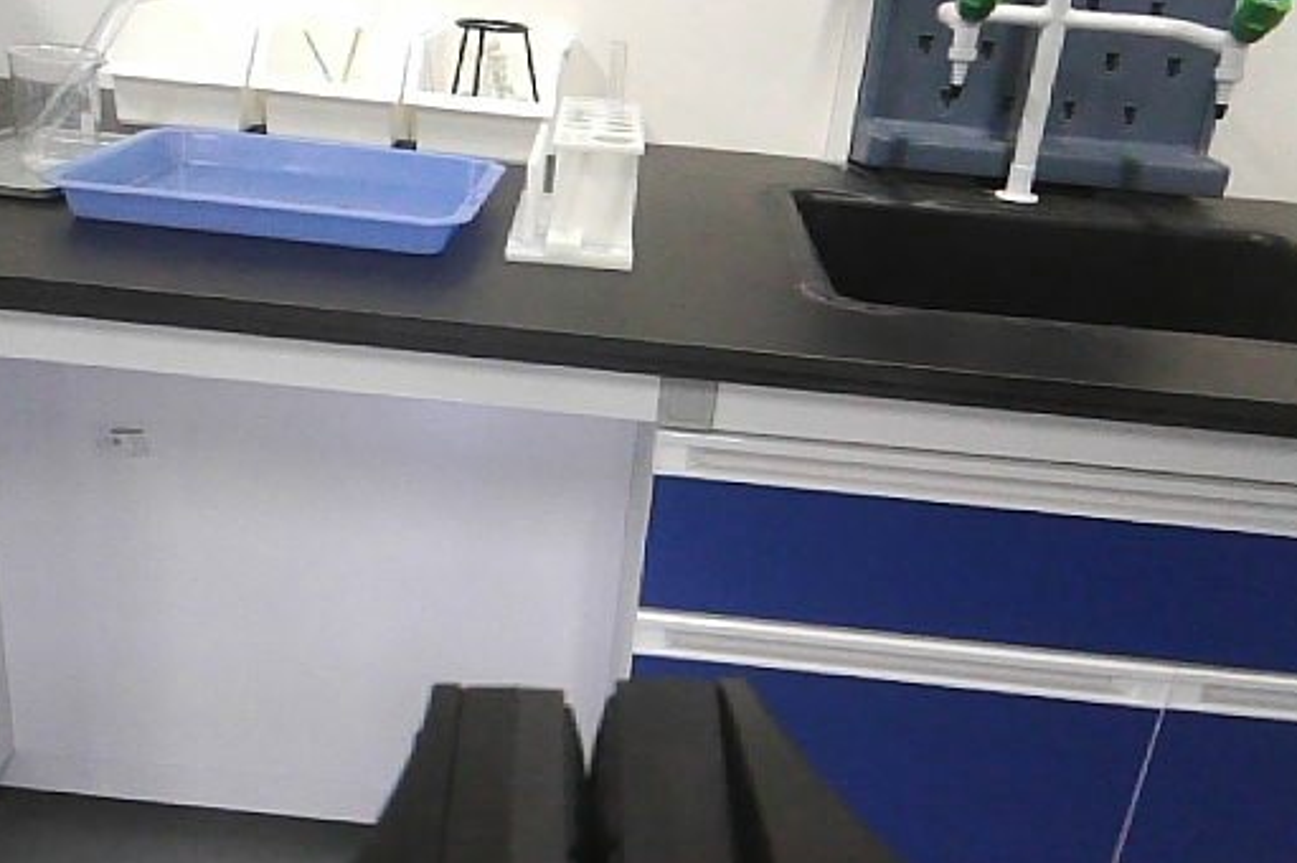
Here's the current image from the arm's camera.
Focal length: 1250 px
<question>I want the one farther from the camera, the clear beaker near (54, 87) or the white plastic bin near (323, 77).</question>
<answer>The white plastic bin</answer>
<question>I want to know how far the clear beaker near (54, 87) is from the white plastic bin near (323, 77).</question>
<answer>36.2 cm</answer>
